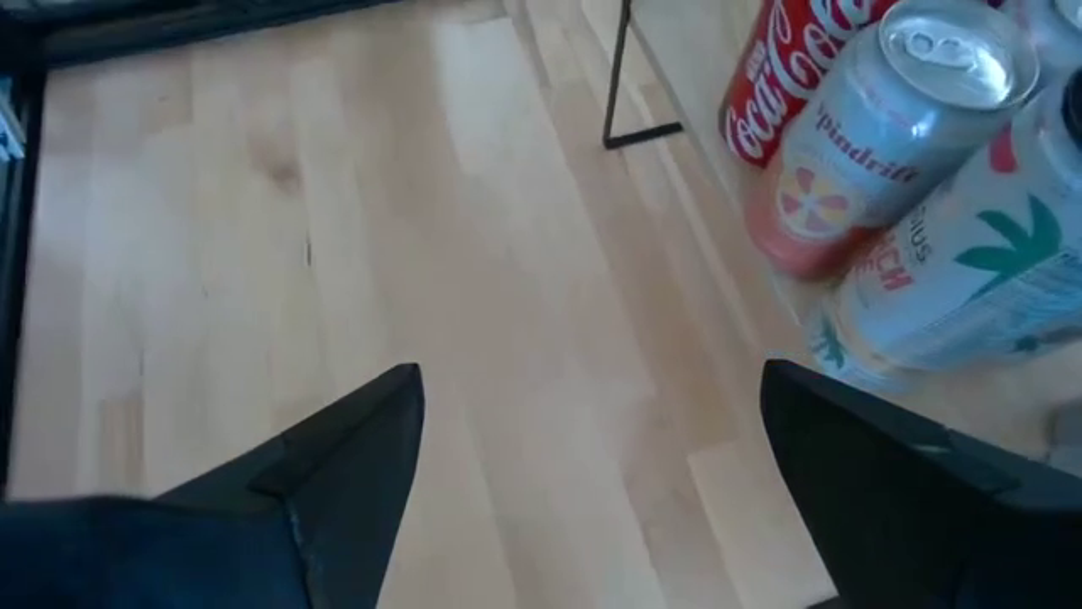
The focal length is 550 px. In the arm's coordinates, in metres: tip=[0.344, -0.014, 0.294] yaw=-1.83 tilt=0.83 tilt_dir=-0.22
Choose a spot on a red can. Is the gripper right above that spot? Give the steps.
Red can: pixel (805, 27)
Where the gripper would land: (574, 533)
Error right in the picture ≈ 0.100 m
Error up in the picture ≈ 0.181 m
Picture right, in the arm's axes = (cos(yaw), sin(yaw)) = (cos(-1.83), sin(-1.83)) = (-0.256, -0.967)
Picture up, in the arm's axes = (-sin(yaw), cos(yaw)) = (0.967, -0.256)
Move = error right · picture right + error up · picture up = 0.100 · (-0.256, -0.967) + 0.181 · (0.967, -0.256) = (0.149, -0.143) m
Target = tip + move = (0.344, -0.014) + (0.149, -0.143) = (0.493, -0.157) m
Length of the move = √(0.149² + (-0.143)²) = 0.207 m
Lined up (within 0.02 m)? 0.207 ≥ 0.02, so no
